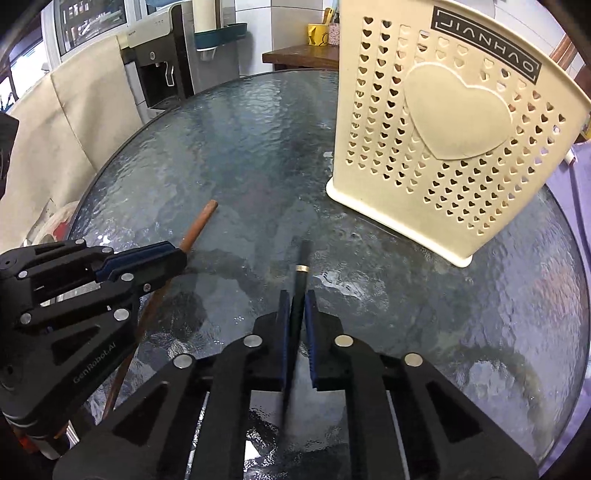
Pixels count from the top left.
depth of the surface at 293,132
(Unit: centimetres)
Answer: Approximately 23.9 centimetres.
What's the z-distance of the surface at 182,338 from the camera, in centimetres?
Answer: The camera is 11.8 centimetres from the surface at 182,338.
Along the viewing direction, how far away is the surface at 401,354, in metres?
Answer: Depth: 0.113 metres.
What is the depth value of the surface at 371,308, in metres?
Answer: Close to 0.131 metres.
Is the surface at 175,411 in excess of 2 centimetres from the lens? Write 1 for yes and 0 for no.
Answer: 1
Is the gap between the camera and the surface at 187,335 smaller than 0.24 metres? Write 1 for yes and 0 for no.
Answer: 1
